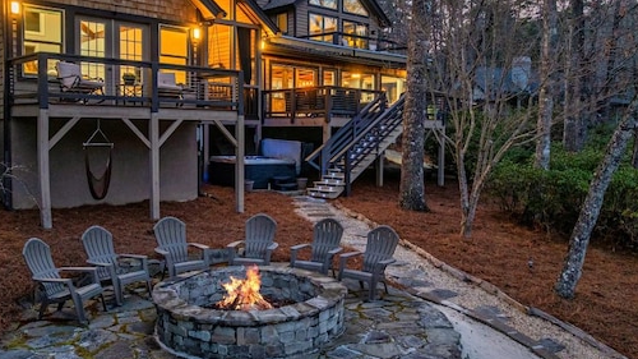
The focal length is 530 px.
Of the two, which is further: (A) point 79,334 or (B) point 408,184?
(B) point 408,184

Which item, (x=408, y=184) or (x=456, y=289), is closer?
(x=456, y=289)

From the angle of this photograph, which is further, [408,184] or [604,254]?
[408,184]

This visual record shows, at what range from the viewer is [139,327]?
5.86 m

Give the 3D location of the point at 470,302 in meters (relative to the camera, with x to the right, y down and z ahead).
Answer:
(2.02, 1.64, 7.05)

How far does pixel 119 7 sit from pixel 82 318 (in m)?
7.86

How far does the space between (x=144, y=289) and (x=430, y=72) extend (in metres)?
9.19

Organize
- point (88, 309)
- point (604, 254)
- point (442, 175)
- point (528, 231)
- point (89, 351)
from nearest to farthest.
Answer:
point (89, 351) → point (88, 309) → point (604, 254) → point (528, 231) → point (442, 175)

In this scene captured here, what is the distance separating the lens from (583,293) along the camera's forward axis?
23.8 feet

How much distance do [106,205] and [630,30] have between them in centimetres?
1043

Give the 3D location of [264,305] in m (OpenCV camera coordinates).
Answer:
(-0.60, 1.41, 5.94)

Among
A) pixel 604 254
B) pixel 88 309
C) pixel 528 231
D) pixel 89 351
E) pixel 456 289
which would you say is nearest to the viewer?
pixel 89 351

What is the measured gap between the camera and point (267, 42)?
17.0 m

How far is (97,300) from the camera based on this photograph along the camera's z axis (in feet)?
22.2

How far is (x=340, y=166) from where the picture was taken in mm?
15276

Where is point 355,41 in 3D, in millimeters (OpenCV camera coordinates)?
(1545, -5850, 22177)

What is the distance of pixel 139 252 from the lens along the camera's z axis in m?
8.27

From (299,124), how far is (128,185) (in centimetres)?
634

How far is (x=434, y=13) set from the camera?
11686mm

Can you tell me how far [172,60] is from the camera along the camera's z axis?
12.8 metres

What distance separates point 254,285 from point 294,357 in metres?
1.38

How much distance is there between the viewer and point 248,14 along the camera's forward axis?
54.3ft

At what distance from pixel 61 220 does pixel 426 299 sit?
6.91m
